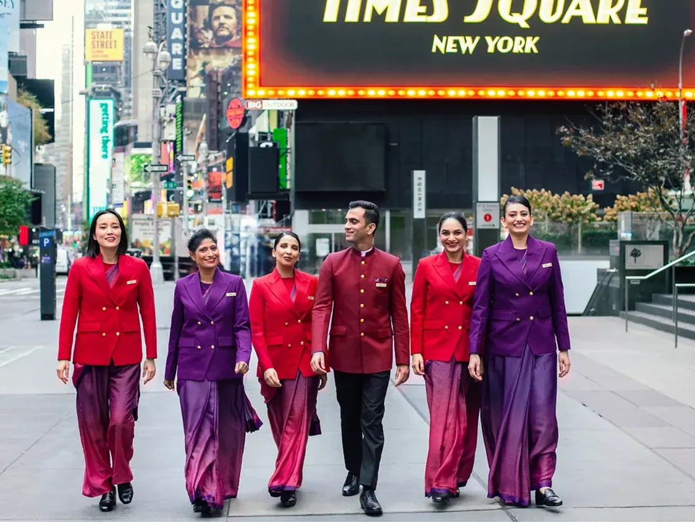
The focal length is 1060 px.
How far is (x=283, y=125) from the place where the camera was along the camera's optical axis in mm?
58764

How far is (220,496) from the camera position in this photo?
6.47 meters

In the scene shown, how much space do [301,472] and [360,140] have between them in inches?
1475

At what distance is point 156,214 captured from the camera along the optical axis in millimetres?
52943

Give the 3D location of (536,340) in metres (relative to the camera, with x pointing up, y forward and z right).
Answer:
(-0.50, 6.69, 1.20)

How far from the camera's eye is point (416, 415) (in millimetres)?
10529

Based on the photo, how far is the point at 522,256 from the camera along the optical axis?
6691 mm

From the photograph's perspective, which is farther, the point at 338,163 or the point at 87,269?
the point at 338,163

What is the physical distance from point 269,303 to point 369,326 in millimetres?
670

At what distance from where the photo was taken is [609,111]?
1584 inches

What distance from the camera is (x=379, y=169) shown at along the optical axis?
44245 mm

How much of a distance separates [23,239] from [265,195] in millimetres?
24658

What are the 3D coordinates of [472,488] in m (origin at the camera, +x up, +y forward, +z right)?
(-1.56, 7.29, 0.86)

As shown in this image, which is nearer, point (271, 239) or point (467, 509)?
point (467, 509)

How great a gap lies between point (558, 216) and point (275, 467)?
21937 mm

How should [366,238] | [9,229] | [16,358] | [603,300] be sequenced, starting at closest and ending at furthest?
[366,238] → [16,358] → [603,300] → [9,229]

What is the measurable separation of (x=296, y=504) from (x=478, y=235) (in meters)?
9.51

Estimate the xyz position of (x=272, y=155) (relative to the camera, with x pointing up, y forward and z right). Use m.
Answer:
(5.11, 51.42, -3.63)

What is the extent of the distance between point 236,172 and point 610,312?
123ft

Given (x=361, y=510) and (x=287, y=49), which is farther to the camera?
(x=287, y=49)

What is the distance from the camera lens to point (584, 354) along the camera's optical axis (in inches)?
621

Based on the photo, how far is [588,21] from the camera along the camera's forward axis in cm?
4068

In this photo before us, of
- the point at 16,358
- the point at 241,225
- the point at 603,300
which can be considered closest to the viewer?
the point at 16,358
